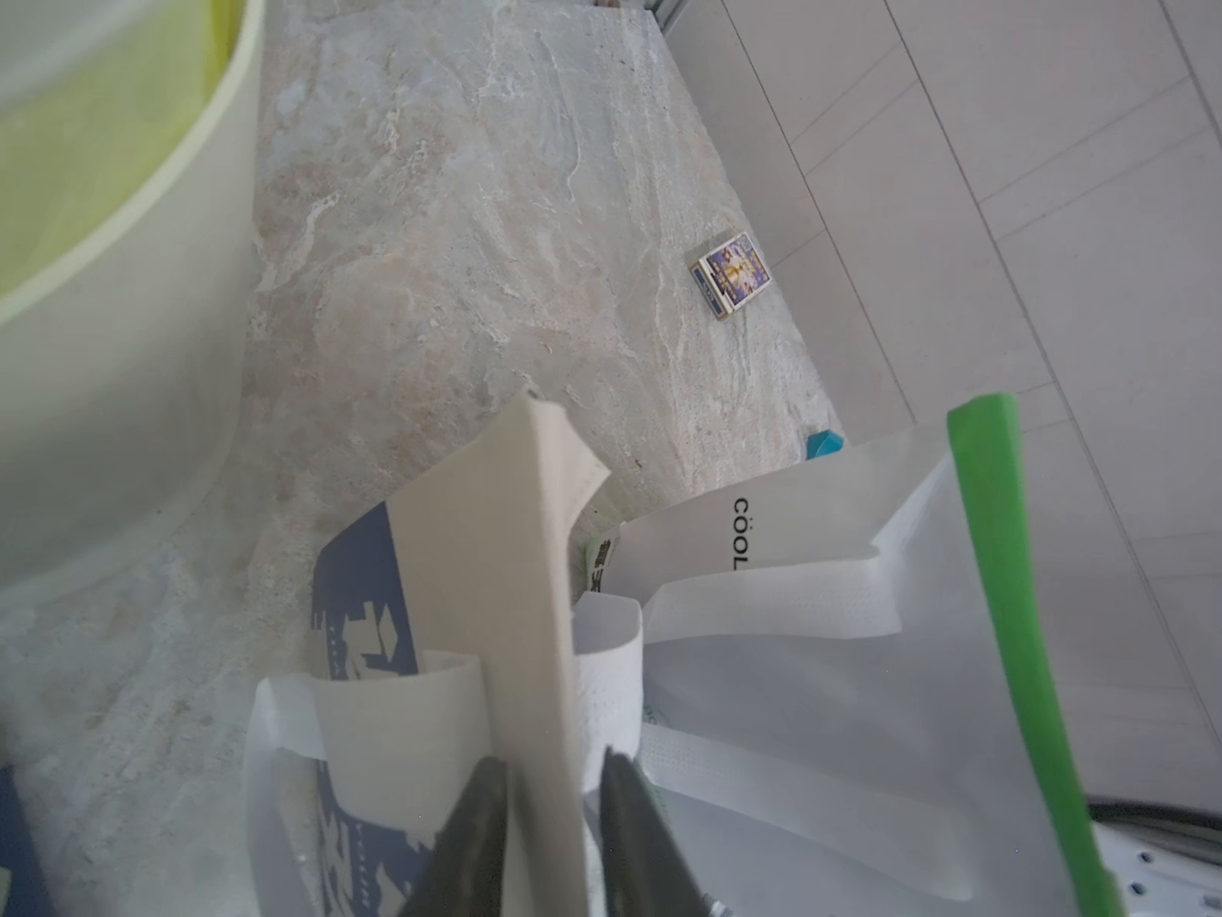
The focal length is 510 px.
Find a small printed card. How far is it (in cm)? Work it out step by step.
Pixel: (732, 275)
Edges: (716, 248), (747, 301)
Span in pixels = √((747 - 716)² + (301 - 248)²) = 61 px
True span ≈ 6.1 cm
Distance = focal length × true span / span in pixels = 510 × 6.1 / 61 = 51.0 cm
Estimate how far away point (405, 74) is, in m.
0.40
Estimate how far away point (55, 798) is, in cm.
23.0
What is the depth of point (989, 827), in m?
0.16
